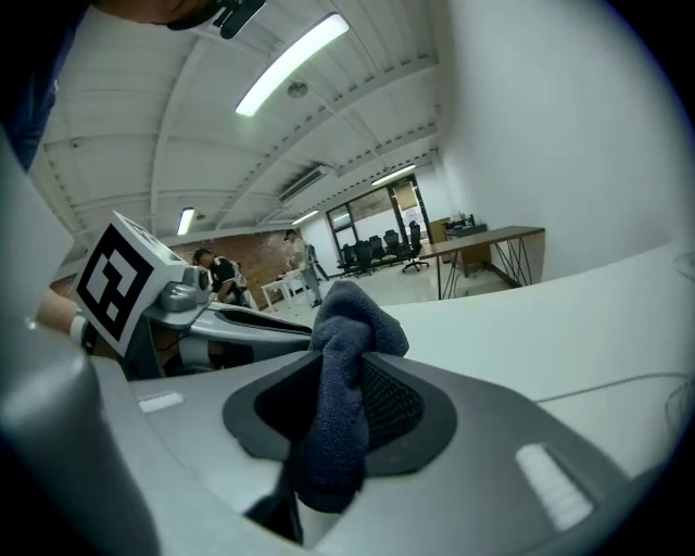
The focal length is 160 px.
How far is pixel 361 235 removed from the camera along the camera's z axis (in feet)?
17.183

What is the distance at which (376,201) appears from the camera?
481.9 centimetres

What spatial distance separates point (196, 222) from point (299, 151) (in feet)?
10.277

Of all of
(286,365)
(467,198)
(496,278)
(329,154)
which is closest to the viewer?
(286,365)

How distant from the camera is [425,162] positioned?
12.557ft

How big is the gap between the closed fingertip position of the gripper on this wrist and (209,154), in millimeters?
3038

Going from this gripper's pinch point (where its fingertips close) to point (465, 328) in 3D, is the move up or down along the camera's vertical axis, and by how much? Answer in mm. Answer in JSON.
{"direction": "down", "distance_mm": 48}

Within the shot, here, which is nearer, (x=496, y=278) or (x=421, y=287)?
(x=496, y=278)

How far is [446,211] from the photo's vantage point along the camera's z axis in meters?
4.046

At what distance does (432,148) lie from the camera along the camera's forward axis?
11.154 ft

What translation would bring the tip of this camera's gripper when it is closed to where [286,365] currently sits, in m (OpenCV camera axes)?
(-0.024, -0.004, -0.028)

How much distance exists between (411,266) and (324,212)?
3.252m

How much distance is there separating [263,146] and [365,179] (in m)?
3.437

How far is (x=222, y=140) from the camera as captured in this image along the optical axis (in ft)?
5.012

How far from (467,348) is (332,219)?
5.342 metres

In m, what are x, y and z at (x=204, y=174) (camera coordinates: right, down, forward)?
(-2.304, -1.641, 1.967)

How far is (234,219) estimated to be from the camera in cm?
405.9

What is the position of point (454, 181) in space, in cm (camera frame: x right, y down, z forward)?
(234.5, -196.7, 286.4)

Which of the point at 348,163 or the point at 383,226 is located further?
the point at 383,226

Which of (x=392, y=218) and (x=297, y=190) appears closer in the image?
(x=297, y=190)

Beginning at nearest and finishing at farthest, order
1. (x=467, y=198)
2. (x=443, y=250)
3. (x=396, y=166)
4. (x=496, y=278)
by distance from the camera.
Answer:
1. (x=443, y=250)
2. (x=496, y=278)
3. (x=467, y=198)
4. (x=396, y=166)

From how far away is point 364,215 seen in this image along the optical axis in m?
5.033

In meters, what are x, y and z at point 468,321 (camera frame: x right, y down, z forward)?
(0.242, 0.094, 0.270)

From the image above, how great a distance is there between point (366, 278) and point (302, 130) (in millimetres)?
3558

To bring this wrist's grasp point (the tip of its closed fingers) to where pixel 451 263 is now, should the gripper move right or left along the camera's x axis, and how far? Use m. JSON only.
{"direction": "right", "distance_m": 2.253}

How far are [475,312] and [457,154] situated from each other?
124.74 inches

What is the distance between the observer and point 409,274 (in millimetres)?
3483
